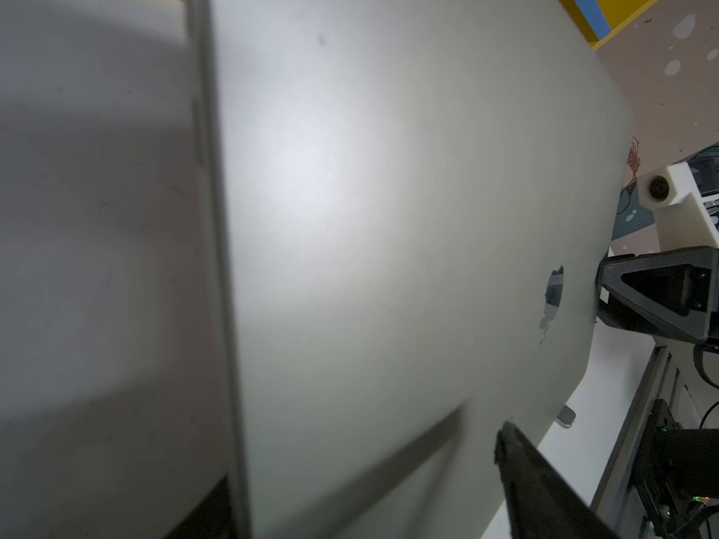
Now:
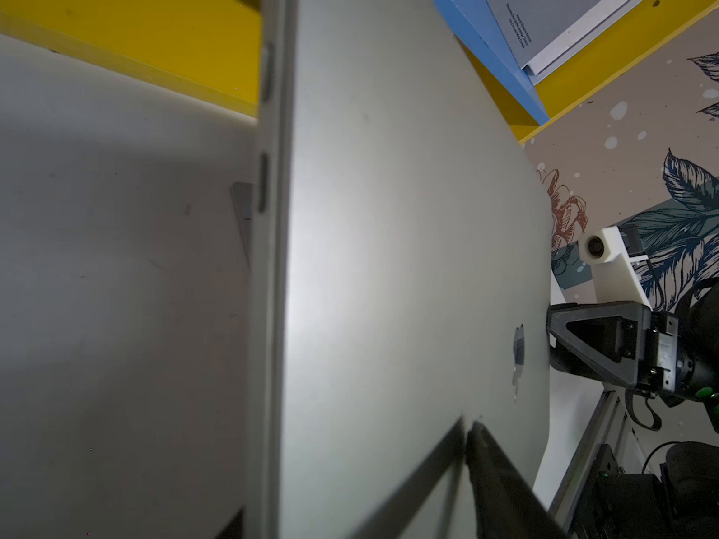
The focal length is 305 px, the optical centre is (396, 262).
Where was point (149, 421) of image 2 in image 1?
[194, 362]
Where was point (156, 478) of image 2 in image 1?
[207, 421]
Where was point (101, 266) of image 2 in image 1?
[126, 193]
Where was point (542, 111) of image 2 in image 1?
[602, 19]
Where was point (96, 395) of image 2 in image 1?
[135, 332]
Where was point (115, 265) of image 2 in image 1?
[141, 192]
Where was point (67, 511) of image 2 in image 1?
[118, 453]
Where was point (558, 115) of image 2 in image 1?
[623, 25]
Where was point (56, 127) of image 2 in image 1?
[58, 34]
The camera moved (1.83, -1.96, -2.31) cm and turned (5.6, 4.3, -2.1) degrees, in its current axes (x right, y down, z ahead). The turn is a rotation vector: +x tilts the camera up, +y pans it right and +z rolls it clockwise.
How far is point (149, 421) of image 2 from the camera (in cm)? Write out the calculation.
Same point in image 1: (194, 362)
Lens distortion: small, but non-square pixels can throw off triangulation
Depth ≈ 12.7 cm
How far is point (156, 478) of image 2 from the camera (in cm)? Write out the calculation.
Same point in image 1: (207, 421)
Lens distortion: small, but non-square pixels can throw off triangulation
Depth ≈ 12.2 cm
